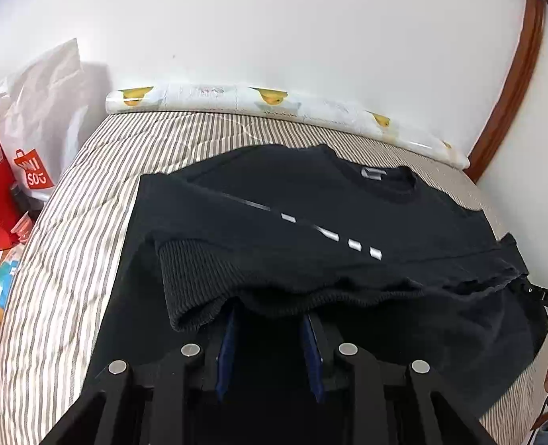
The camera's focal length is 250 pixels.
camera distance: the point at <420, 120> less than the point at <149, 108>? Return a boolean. false
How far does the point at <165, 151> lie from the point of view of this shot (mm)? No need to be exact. 287
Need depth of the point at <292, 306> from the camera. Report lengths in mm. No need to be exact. 105
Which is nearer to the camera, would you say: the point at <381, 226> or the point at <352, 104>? point at <381, 226>
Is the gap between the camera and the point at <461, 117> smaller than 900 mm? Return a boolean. true
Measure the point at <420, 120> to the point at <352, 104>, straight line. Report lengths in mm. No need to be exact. 203
